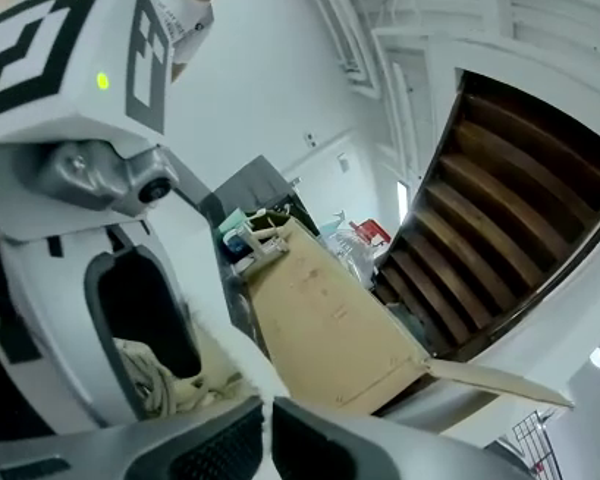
the spot at (396, 104) distance to camera	2.20 m
the spot at (235, 110) distance to camera	2.21 m
the spot at (228, 103) distance to camera	2.14 m
the spot at (261, 279) distance to camera	0.63 m
the spot at (448, 311) distance to camera	1.93 m
the spot at (443, 245) distance to camera	1.96 m
camera-to-spot at (263, 301) distance	0.58 m
Euclidean distance the spot at (263, 301) to the spot at (396, 104)	2.54 m
